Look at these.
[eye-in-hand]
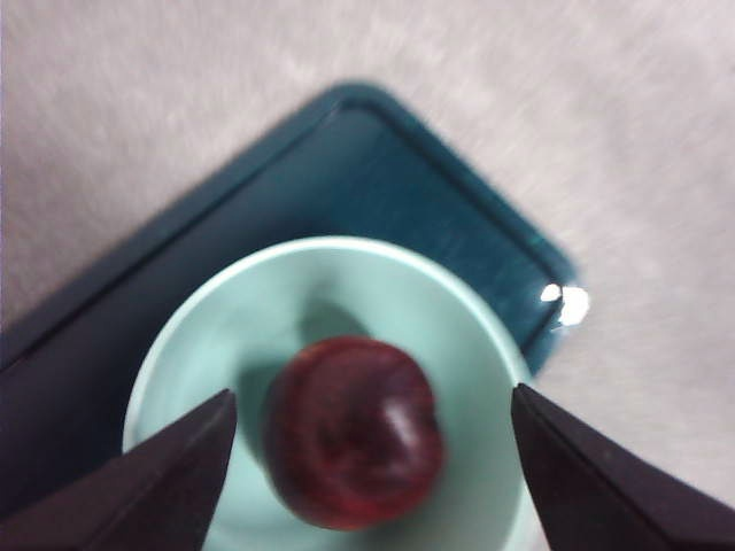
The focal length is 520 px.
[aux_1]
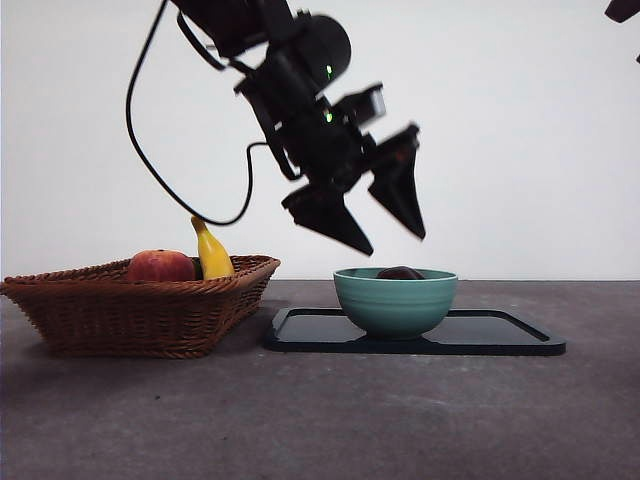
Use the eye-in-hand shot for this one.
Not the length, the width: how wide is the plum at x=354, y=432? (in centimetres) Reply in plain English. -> Probably around 5.6 centimeters.
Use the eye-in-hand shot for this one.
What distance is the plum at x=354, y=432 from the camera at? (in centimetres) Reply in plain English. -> 15.7 centimeters from the camera.
